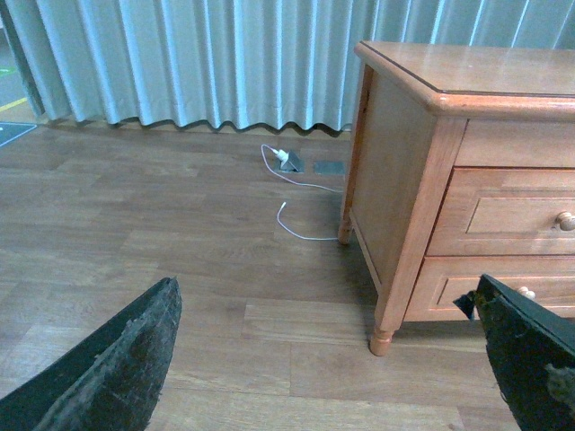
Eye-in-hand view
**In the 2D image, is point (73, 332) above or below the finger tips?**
below

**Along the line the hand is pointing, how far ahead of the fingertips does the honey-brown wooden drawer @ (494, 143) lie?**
approx. 13.4 inches

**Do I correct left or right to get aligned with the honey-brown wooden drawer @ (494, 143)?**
right

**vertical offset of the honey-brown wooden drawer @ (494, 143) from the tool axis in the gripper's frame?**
2.7 inches down

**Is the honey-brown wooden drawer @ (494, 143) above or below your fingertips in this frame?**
above

